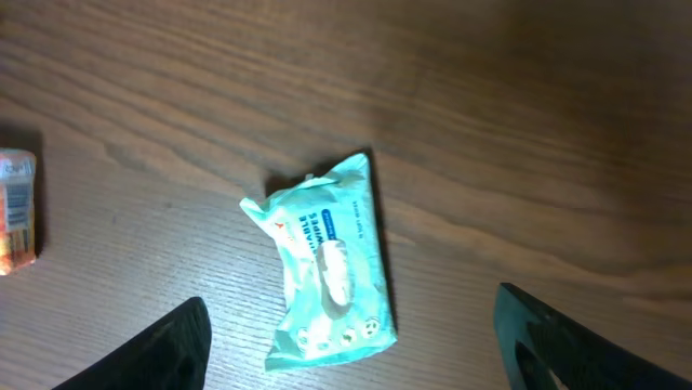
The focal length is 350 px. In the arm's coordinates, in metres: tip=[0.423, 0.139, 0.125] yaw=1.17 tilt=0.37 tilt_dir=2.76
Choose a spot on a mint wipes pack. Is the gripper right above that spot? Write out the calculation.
Mint wipes pack: pixel (316, 217)
Where the gripper would land: (344, 246)
Offset right in the picture ~ -0.016 m
Offset up in the picture ~ 0.016 m
Picture right, in the arm's axes = (cos(yaw), sin(yaw)) = (cos(1.17), sin(1.17)) = (0.390, 0.921)
Picture up, in the arm's axes = (-sin(yaw), cos(yaw)) = (-0.921, 0.390)
Move = offset right * picture right + offset up * picture up = -0.016 * (0.390, 0.921) + 0.016 * (-0.921, 0.390) = (-0.021, -0.008) m
Goal = tip + move = (0.423, 0.139) + (-0.021, -0.008) = (0.402, 0.131) m
Length of the move = sqrt((-0.021)**2 + (-0.008)**2) = 0.022 m
Lined up (within 0.02 m)? 0.022 >= 0.02, so no
